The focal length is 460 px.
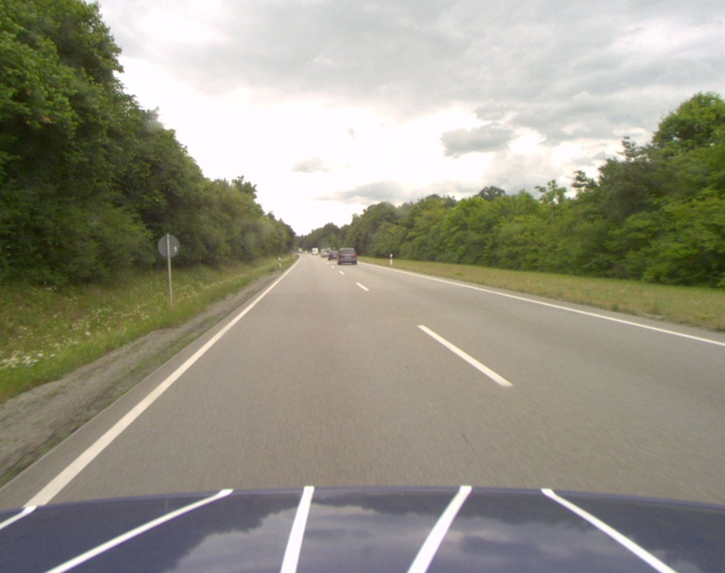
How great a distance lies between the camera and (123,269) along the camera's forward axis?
15311mm

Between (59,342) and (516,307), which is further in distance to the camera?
(516,307)

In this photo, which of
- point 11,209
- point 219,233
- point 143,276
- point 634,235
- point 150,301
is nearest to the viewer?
point 11,209

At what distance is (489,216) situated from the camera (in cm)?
5125

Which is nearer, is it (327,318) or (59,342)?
(59,342)

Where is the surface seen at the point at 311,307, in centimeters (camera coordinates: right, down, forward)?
(-156, 59, 1329)

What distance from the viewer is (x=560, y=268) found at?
34.8 metres

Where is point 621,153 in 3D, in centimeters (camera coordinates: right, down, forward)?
(1520, -809, 2929)

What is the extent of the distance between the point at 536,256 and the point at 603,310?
28.3 m

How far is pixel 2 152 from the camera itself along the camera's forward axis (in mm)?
9419

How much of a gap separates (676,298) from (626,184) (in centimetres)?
1104

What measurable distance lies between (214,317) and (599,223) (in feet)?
86.8

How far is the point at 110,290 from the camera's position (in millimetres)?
14593

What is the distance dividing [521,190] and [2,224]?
170ft

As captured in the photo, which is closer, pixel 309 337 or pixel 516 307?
pixel 309 337

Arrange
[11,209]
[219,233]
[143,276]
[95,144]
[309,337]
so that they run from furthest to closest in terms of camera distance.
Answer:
[219,233], [143,276], [95,144], [11,209], [309,337]

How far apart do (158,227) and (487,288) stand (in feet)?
45.0

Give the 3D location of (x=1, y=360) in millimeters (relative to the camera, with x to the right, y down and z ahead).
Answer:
(-6306, 1287, 7479)

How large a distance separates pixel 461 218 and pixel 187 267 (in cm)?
4223

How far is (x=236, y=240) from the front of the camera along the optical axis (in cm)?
3476

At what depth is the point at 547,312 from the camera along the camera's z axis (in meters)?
11.7

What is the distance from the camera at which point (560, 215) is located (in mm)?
43357

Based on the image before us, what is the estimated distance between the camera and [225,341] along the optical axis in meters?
8.51
